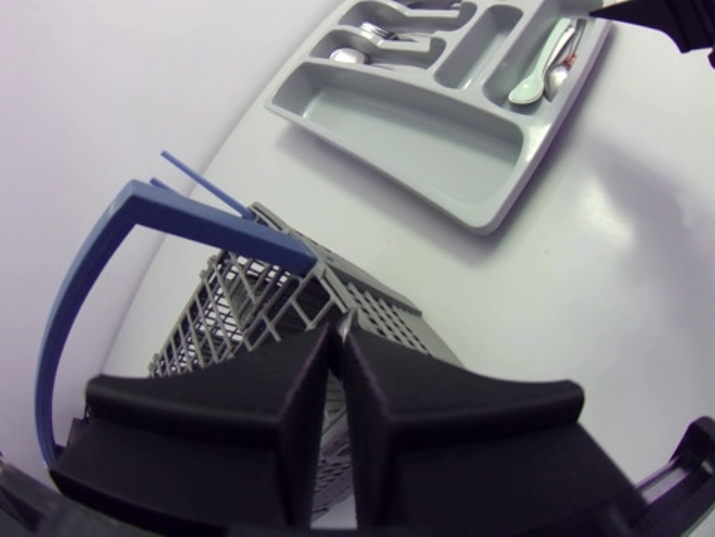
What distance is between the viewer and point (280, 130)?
1.555 ft

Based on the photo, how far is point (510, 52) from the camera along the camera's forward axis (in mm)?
222

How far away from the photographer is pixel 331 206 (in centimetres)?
34.6

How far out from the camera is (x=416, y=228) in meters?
0.274

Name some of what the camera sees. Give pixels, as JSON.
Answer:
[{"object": "grey plastic mesh cutlery basket", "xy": [231, 305]}]

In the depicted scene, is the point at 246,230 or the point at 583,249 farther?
the point at 583,249

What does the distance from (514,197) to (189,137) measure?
609 millimetres

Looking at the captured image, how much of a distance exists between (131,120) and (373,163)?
0.520 metres

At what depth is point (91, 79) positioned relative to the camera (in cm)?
39.1

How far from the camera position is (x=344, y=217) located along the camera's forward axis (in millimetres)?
328

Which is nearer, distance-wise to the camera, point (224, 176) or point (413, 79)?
point (413, 79)

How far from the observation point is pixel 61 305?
0.311 ft

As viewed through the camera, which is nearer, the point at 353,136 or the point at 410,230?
the point at 410,230

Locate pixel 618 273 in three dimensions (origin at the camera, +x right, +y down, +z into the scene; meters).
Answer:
(0.166, 0.007, 0.167)

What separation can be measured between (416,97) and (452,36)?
7.3 centimetres

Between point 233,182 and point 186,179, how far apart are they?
0.623 feet

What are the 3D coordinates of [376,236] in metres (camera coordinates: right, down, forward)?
(0.017, -0.028, 0.297)

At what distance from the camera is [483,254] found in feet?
0.760
